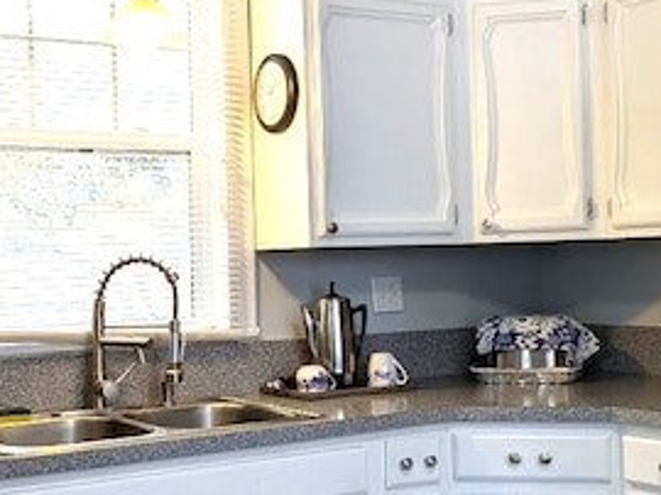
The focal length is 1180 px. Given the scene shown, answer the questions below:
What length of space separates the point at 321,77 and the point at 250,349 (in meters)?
0.82

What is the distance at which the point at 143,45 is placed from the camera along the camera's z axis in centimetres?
297

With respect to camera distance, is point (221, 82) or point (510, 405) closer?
point (510, 405)

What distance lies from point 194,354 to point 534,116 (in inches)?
47.2

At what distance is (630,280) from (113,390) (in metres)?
1.63

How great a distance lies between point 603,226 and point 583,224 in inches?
2.2

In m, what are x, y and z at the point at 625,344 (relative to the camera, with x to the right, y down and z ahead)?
(0.92, 0.30, 3.68)

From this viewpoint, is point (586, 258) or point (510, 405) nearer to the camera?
point (510, 405)

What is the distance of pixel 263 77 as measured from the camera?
3.41 metres

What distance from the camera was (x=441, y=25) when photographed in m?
3.46

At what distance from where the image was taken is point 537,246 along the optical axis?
3978mm

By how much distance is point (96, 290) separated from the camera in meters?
3.28

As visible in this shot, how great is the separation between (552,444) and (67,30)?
1718mm

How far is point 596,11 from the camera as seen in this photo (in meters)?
3.39

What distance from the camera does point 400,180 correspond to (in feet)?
11.1

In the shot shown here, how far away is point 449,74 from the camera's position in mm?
3454

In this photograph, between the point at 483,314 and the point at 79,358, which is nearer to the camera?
the point at 79,358

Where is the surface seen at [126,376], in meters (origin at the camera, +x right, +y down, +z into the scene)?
(-0.56, 0.35, 3.23)

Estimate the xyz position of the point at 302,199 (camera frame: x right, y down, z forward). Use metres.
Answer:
(-0.08, -0.13, 3.25)

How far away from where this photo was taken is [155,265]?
3.20m

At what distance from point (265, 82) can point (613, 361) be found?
1.40m
